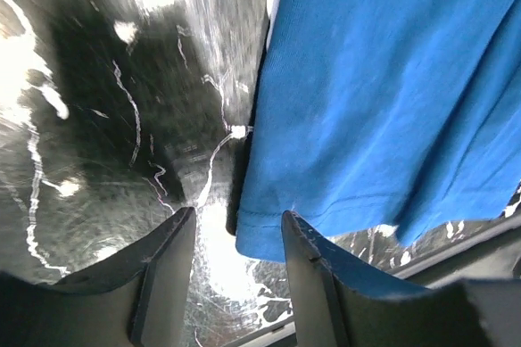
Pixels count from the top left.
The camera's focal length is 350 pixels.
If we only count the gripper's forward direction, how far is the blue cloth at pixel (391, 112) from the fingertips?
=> 5 centimetres
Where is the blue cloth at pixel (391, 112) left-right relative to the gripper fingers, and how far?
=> 7 centimetres right
